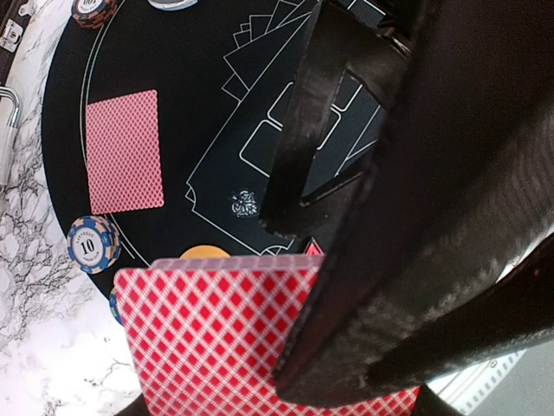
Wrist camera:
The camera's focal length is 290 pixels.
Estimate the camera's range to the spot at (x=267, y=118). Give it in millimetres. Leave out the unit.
201

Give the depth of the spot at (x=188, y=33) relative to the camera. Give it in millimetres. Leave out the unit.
190

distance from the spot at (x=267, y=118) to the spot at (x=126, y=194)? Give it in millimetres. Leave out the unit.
118

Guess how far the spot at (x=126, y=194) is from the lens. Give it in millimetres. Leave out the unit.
196

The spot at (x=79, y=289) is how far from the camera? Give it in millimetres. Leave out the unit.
201

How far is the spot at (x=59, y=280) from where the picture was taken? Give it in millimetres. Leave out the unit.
198

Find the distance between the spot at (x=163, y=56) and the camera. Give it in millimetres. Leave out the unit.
190

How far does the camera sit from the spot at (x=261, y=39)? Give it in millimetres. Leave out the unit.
195

